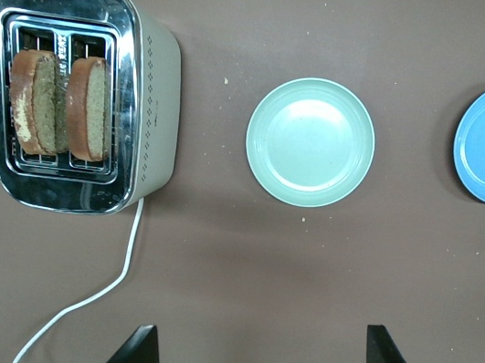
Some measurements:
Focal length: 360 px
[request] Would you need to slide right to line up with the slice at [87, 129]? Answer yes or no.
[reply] No.
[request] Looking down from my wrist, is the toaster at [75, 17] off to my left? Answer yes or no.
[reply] Yes.
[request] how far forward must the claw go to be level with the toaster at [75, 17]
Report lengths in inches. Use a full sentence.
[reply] Projected onto the approach axis, the distance from the fingertips to the toaster at [75, 17] comes to 8 inches.
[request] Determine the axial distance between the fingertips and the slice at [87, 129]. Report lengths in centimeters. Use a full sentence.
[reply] Along where the gripper points, the separation between its tips and the slice at [87, 129] is 19 centimeters.
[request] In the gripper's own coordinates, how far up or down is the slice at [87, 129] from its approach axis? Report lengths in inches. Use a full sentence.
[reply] The up/down offset of the slice at [87, 129] from the tool axis, in the gripper's frame, is 5 inches up.
